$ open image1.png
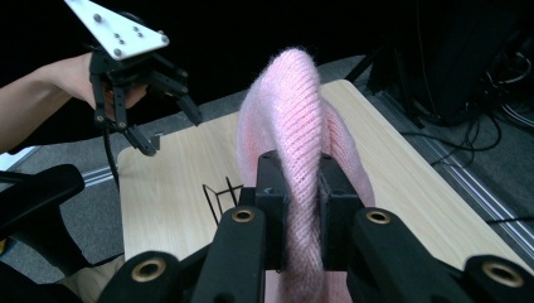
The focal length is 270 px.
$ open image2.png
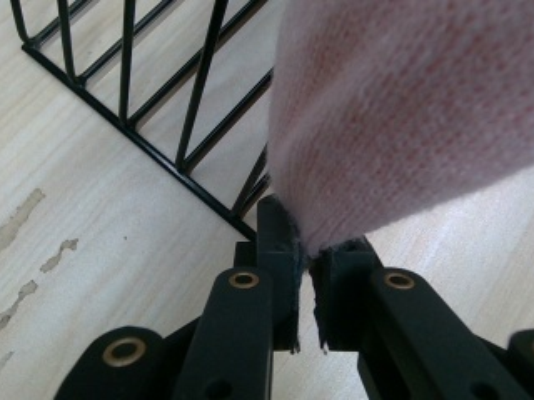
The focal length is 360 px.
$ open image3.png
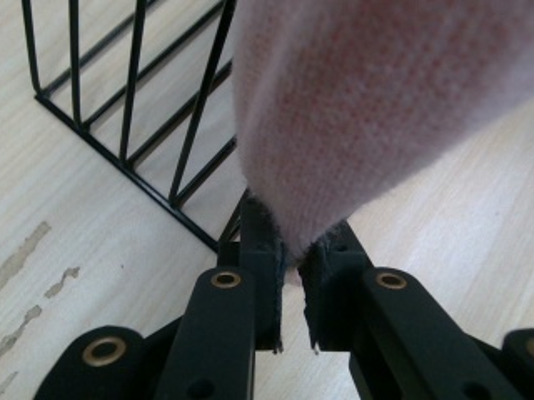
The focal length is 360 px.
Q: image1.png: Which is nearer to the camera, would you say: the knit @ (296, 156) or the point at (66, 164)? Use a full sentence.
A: In the depth comparison of the knit @ (296, 156) and the point at (66, 164), the closer one is the knit @ (296, 156).
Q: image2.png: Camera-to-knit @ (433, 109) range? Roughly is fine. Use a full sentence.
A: Relative to the camera, the knit @ (433, 109) sits at a depth of 2 in.
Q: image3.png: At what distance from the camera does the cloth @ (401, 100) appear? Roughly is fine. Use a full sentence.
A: Looking through the camera, the cloth @ (401, 100) is about 2 in away.
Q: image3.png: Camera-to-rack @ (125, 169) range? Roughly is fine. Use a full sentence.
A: In camera coordinates, the rack @ (125, 169) has a depth of 7 in.
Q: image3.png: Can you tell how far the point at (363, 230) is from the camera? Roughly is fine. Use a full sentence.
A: The distance between the lens and the point at (363, 230) is 7 in.
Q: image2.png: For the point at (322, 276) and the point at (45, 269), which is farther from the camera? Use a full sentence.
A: Comparing the point at (45, 269) and the point at (322, 276), the more distant object is the point at (45, 269).
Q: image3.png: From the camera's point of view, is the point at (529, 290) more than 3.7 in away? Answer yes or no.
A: Yes
